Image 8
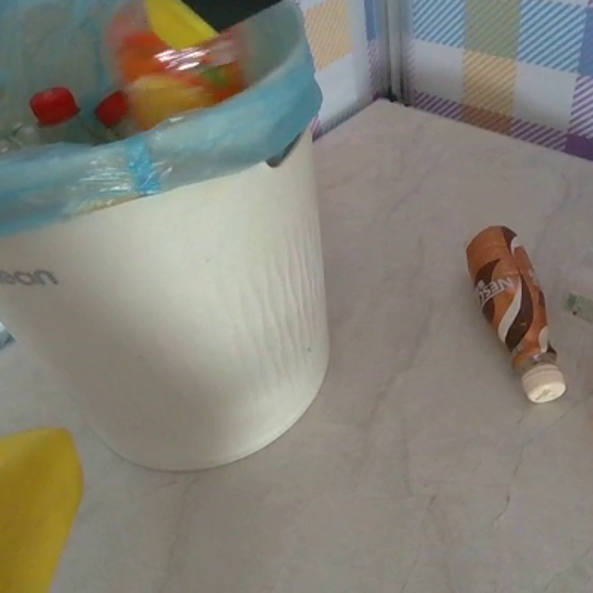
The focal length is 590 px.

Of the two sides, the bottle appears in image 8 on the right.
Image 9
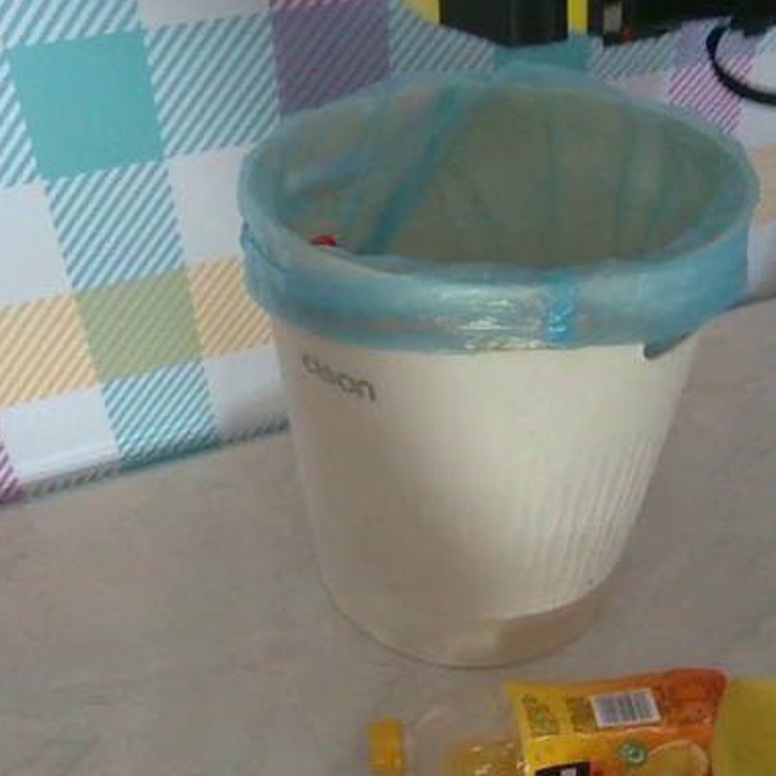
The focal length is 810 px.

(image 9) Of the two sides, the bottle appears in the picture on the right.
